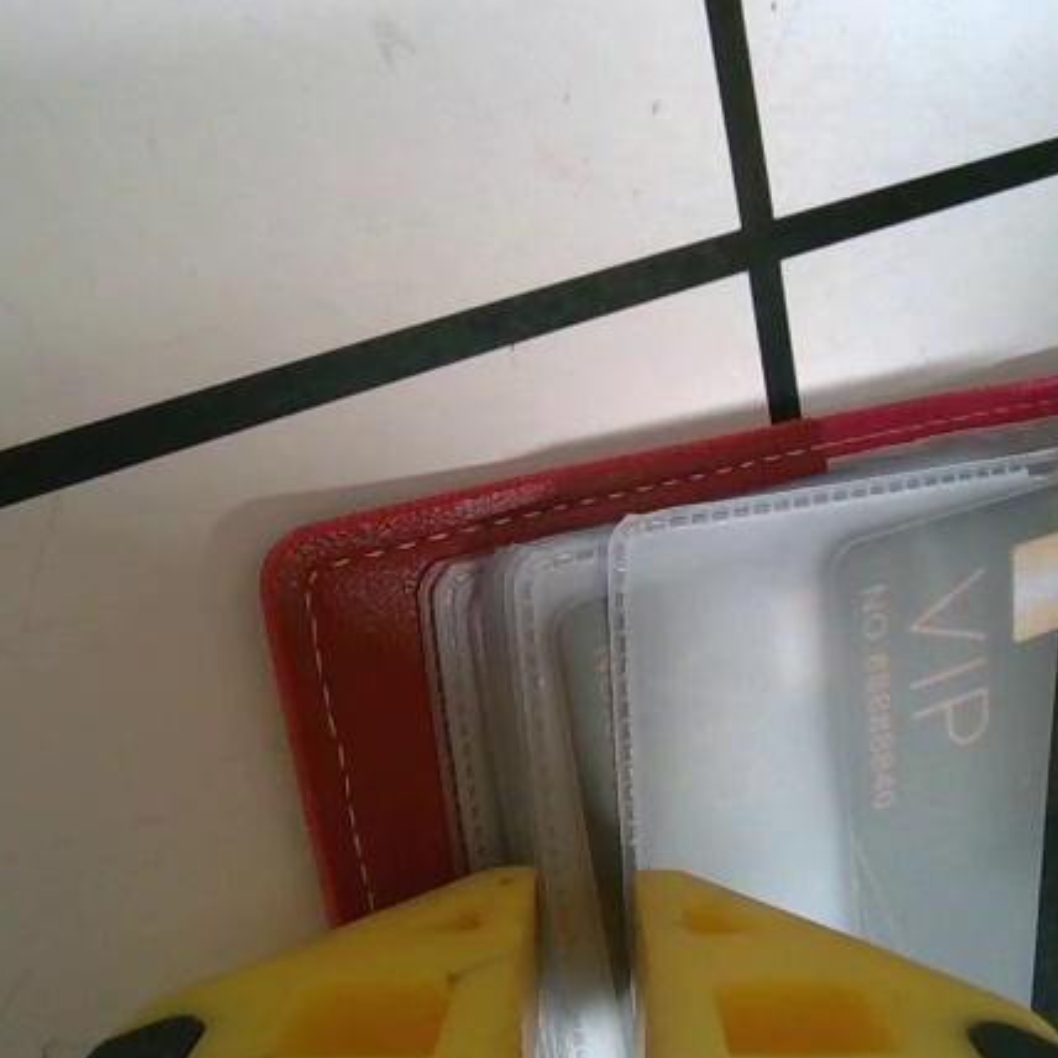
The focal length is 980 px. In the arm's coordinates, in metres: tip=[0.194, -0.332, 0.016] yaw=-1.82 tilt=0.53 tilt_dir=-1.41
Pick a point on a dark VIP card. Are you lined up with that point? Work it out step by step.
Dark VIP card: at (1027, 634)
Where the gripper would land: (581, 913)
Gap right in the image ≈ 0.052 m
Gap up in the image ≈ 0.022 m
Image right, in the arm's axes = (cos(yaw), sin(yaw)) = (cos(-1.82), sin(-1.82)) = (-0.247, -0.969)
Image up, in the arm's axes = (-sin(yaw), cos(yaw)) = (0.969, -0.247)
Move = gap right × image right + gap up × image up = 0.052 × (-0.247, -0.969) + 0.022 × (0.969, -0.247) = (0.008, -0.056) m
Target = tip + move = (0.194, -0.332) + (0.008, -0.056) = (0.202, -0.388) m
Distance to move = √(0.008² + (-0.056)²) = 0.057 m
Lined up (within 0.02 m)? 0.057 ≥ 0.02, so no
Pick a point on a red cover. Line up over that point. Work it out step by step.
Red cover: at (339, 579)
Where the gripper would land: (581, 913)
Gap right in the image ≈ -0.020 m
Gap up in the image ≈ 0.033 m
Image right, in the arm's axes = (cos(yaw), sin(yaw)) = (cos(-1.82), sin(-1.82)) = (-0.247, -0.969)
Image up, in the arm's axes = (-sin(yaw), cos(yaw)) = (0.969, -0.247)
Move = gap right × image right + gap up × image up = -0.020 × (-0.247, -0.969) + 0.033 × (0.969, -0.247) = (0.037, 0.011) m
Target = tip + move = (0.194, -0.332) + (0.037, 0.011) = (0.231, -0.321) m
Distance to move = √(0.037² + 0.011²) = 0.039 m
Already lined up (within 0.02 m)? 0.039 ≥ 0.02, so no
